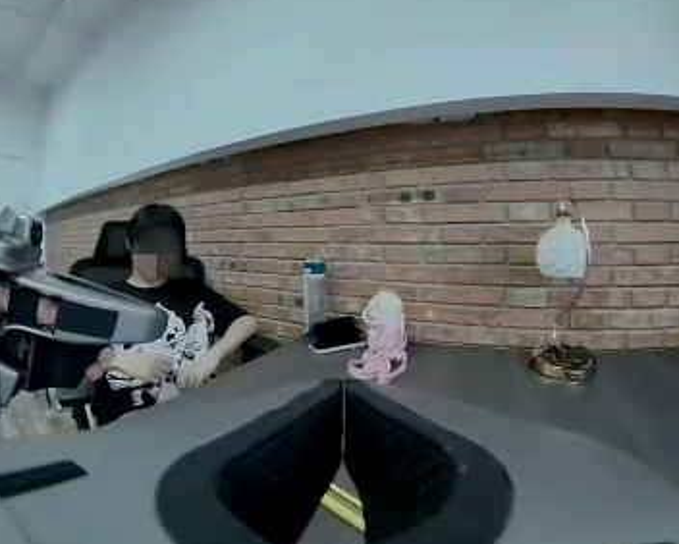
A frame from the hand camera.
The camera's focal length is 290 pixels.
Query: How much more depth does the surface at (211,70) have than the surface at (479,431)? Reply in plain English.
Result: Relative to the surface at (479,431), the surface at (211,70) is further back by 0.580 metres.
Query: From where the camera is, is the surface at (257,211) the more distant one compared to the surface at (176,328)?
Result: Yep
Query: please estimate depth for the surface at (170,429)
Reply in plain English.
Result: The distance between the lens and the surface at (170,429) is 0.429 metres.
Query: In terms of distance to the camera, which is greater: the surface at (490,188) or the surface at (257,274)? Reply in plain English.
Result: Comparing the surface at (490,188) with the surface at (257,274), the object at greater depth is the surface at (257,274).
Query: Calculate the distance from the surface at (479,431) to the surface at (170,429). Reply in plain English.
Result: The direct distance between the surface at (479,431) and the surface at (170,429) works out to 0.503 metres.
